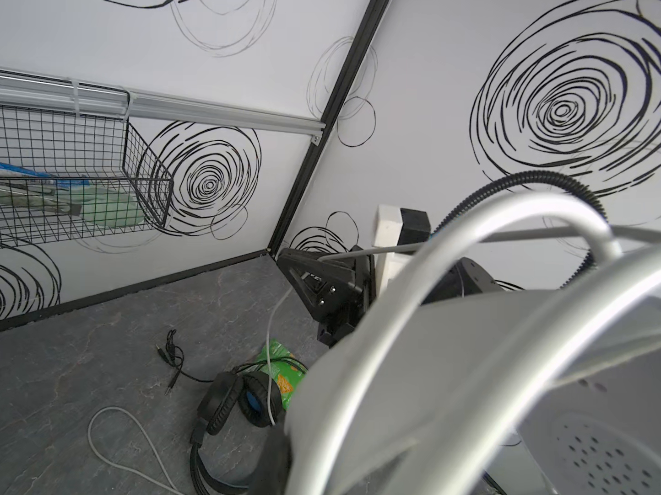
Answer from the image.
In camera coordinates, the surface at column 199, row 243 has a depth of 80.8 cm.
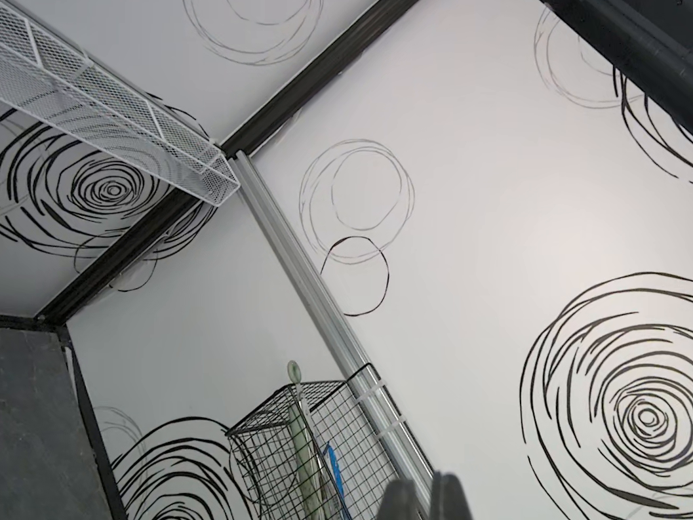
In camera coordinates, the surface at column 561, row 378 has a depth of 51.8 cm.
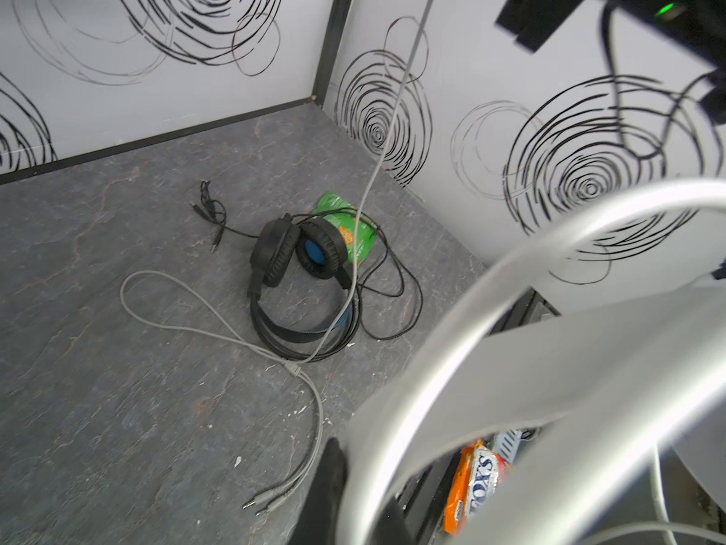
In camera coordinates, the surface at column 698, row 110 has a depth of 48.5 cm.
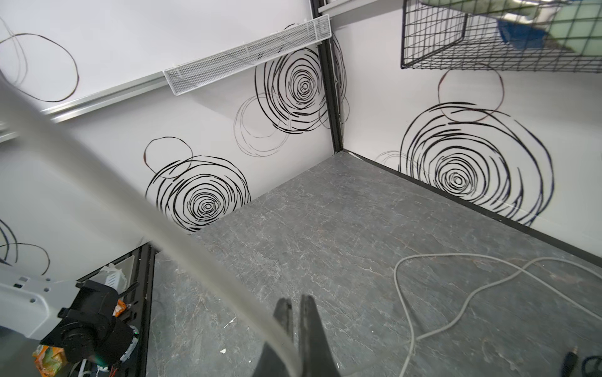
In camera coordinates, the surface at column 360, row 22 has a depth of 57.5 cm.
